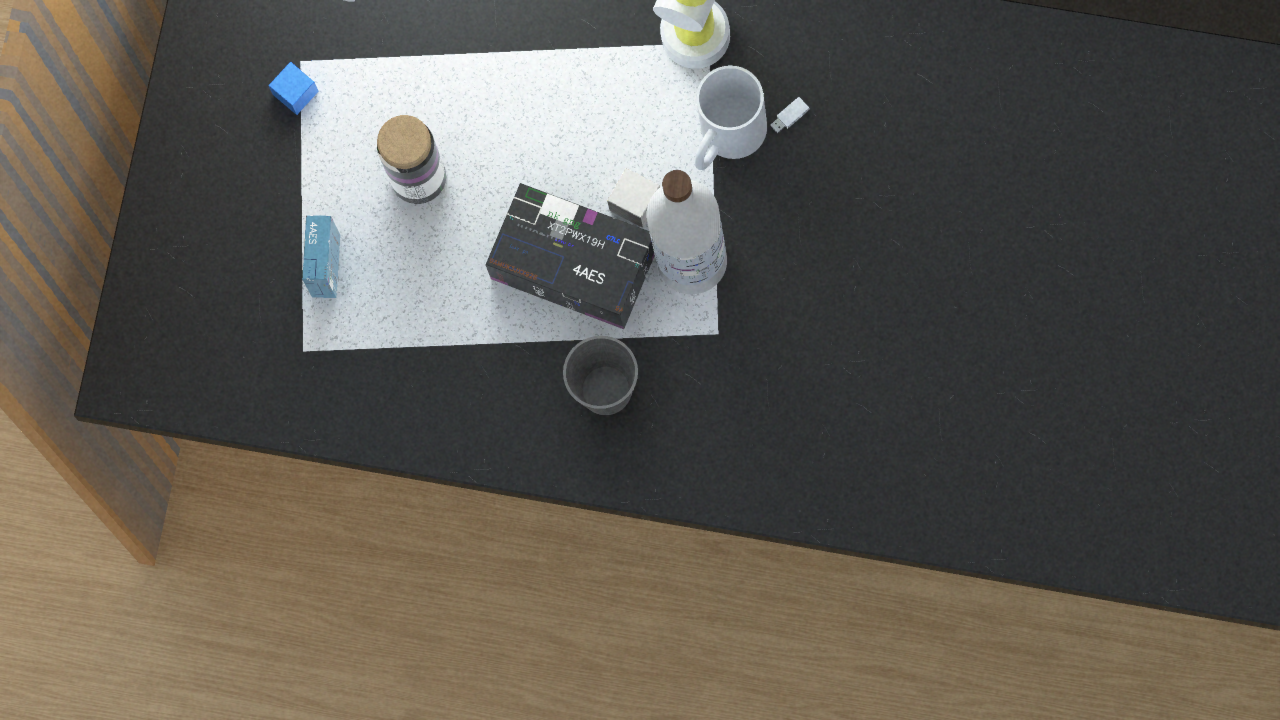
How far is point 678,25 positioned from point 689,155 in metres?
0.17

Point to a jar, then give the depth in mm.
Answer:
[411,159], 4712 mm

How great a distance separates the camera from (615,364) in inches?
188.19

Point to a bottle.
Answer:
(686, 234)

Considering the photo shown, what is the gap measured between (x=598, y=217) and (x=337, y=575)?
1015 mm

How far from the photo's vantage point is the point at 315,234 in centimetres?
477.0

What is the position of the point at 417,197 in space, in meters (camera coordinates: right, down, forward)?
(-0.241, -0.176, 4.823)

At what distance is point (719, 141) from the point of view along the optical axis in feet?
15.71

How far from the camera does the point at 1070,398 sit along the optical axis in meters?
4.76

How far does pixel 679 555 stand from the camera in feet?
18.40

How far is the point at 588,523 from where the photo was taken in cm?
562.5

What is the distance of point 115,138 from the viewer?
503.9 cm

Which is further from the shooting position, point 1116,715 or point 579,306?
point 1116,715

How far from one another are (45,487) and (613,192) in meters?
1.20

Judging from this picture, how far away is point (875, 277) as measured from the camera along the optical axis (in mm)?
4802

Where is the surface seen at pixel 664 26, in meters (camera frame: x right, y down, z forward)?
(0.027, -0.364, 4.847)

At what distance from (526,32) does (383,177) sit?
0.741 feet
